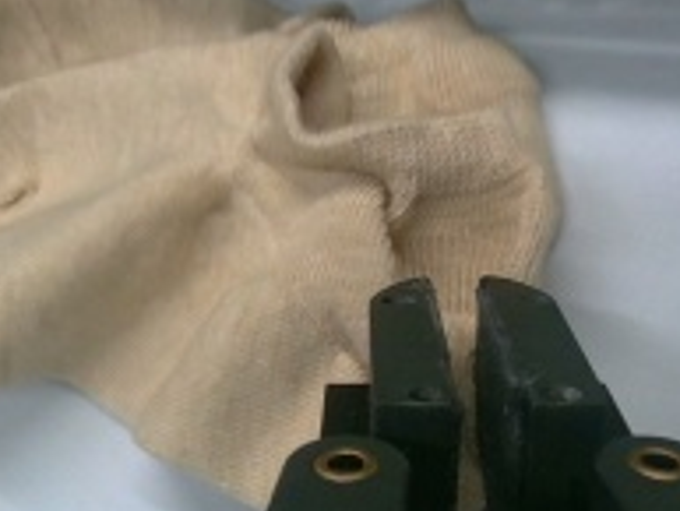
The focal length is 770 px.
Out of pixel [614, 227] and pixel [533, 8], the one further from the camera is pixel [533, 8].
Straight-line distance, pixel [258, 72] to pixel [533, 8]: 6.3 cm.
The distance from pixel [413, 371] to pixel [287, 371] is 3.4 cm.
The distance of pixel [442, 301] from pixel [614, 227] is about 3.5 cm.
Pixel [258, 72] and pixel [442, 301] differ in depth, and the closer of them is pixel [442, 301].
The nearer to the camera, of pixel [526, 484] and pixel [287, 371], is pixel [526, 484].
The z-distance from the camera to pixel [413, 371] is 7.6 cm.
